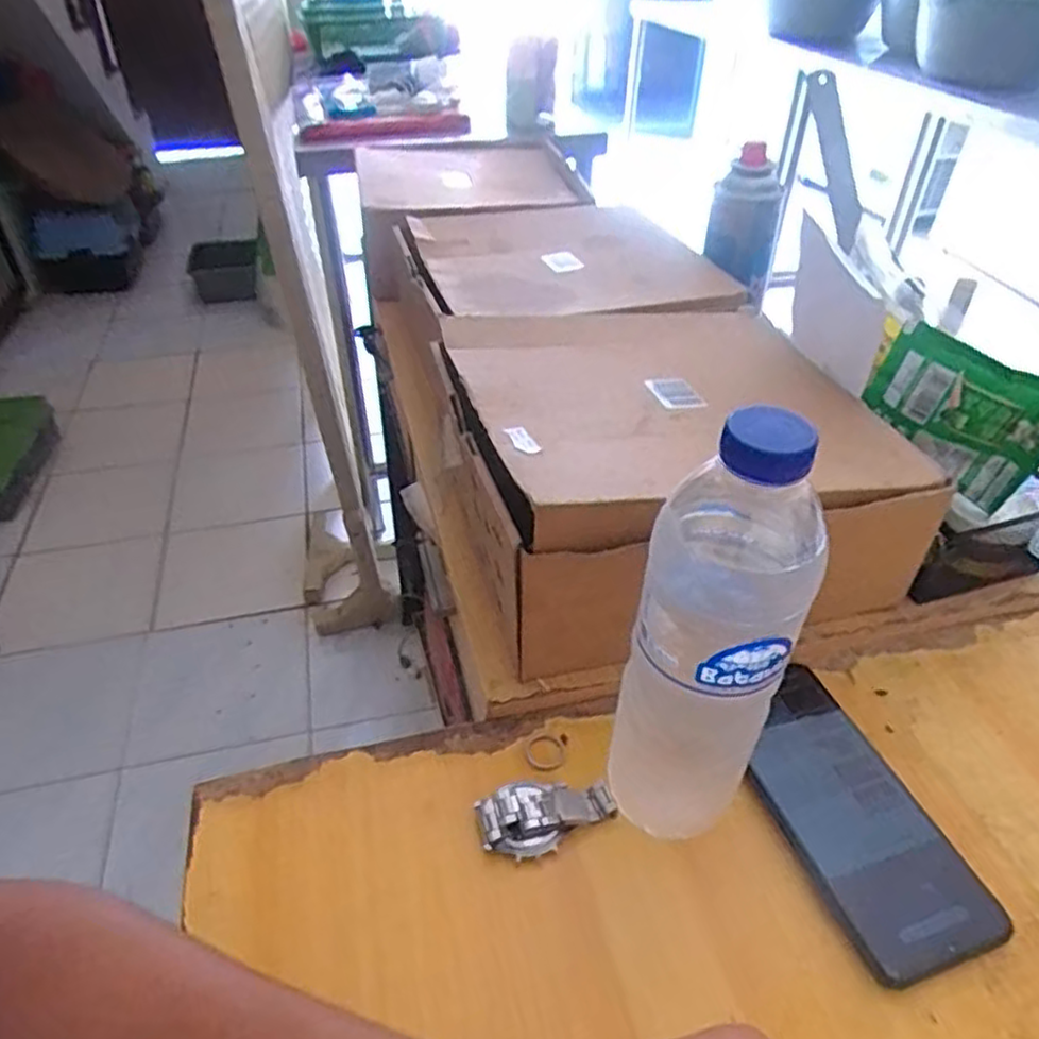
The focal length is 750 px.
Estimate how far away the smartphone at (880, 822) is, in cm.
38.3
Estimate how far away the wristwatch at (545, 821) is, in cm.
37.8
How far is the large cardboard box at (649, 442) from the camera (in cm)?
51.7
